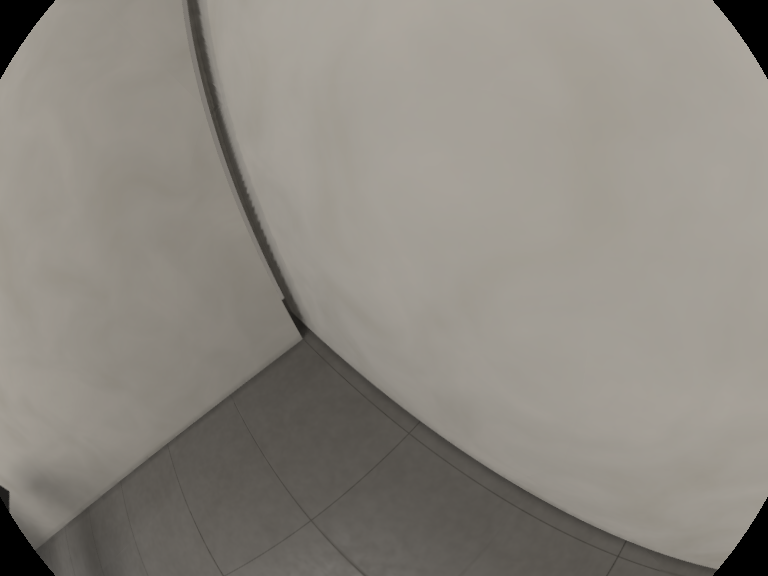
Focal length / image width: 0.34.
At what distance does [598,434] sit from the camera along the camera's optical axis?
1.138ft

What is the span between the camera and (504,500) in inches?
28.83

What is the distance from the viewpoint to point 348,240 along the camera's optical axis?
25.27 inches

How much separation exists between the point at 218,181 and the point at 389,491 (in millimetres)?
1495

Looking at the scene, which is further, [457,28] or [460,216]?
[460,216]

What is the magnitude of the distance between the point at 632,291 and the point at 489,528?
1030mm

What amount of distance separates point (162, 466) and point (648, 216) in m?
2.111

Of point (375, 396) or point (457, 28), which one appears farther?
point (375, 396)

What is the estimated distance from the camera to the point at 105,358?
70.6 cm

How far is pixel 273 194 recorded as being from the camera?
0.847m

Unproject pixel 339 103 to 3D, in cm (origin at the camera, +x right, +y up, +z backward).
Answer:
(-8.0, 33.1, -38.7)

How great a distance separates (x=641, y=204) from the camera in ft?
0.544

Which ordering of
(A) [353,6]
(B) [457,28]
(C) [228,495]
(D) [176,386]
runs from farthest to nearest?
(D) [176,386] → (C) [228,495] → (A) [353,6] → (B) [457,28]

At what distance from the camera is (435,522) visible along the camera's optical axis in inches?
28.55

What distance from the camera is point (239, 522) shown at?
0.738 meters

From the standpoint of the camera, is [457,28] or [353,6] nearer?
[457,28]

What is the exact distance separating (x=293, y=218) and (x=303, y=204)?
0.133 m

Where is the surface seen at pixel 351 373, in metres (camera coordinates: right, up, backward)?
(-0.175, -0.461, -1.363)

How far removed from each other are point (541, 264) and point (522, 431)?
1.603ft

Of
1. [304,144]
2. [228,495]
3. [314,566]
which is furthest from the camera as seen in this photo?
[228,495]

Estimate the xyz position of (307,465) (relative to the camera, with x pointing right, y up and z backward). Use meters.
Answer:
(-0.351, -0.814, -0.983)

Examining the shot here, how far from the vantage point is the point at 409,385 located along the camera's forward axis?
915 mm

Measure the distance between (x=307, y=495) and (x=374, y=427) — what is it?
1.498 ft
